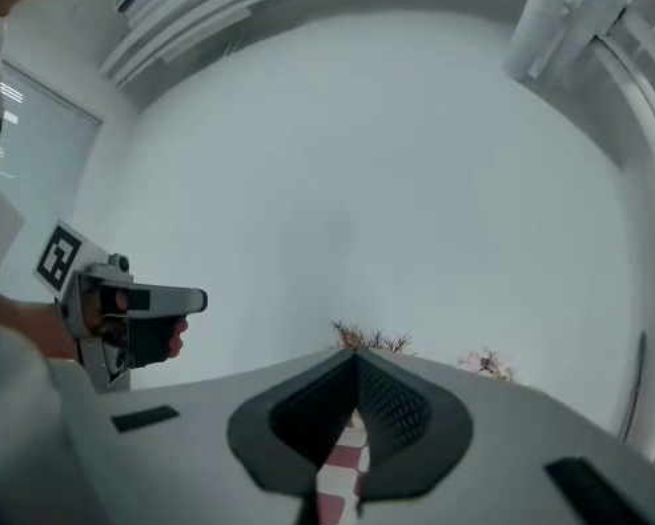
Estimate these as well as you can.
Need to know if point column 298, row 73 is further from the camera than point column 514, row 173. -> yes
How far away from the viewer does point column 213, row 84 sit? -> 91.3 centimetres
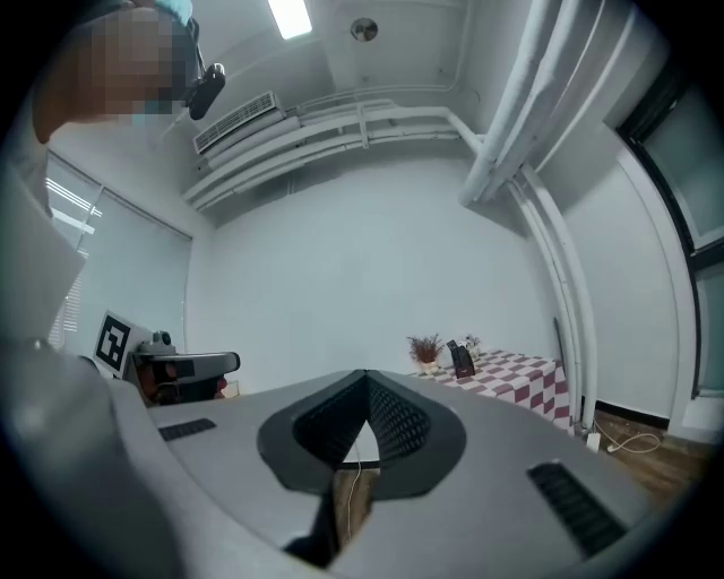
Need to know if point column 232, row 321 is further from the camera than point column 523, row 303. -> yes
How far away from the viewer does point column 252, row 238 sit? -> 154.5 centimetres
